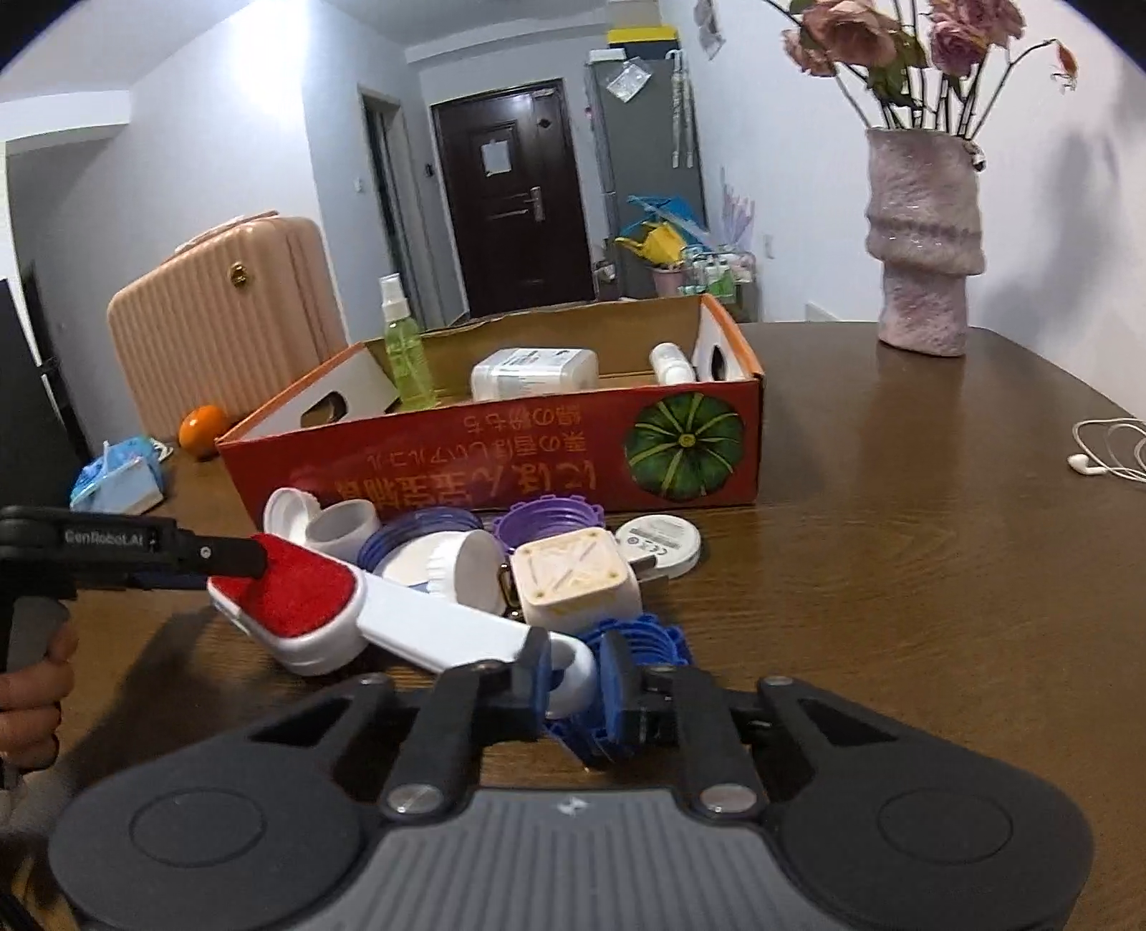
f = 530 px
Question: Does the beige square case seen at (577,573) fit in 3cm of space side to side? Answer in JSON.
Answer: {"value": false}

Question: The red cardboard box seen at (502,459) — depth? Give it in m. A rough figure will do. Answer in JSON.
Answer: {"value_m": 0.27}

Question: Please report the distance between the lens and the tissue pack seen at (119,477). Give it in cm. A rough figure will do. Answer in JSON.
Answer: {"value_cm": 37}

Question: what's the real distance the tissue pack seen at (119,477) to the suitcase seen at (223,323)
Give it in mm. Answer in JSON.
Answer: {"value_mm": 214}

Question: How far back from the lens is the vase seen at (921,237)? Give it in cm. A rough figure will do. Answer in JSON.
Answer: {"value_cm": 38}

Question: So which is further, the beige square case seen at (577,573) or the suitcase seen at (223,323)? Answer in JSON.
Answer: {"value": "suitcase"}

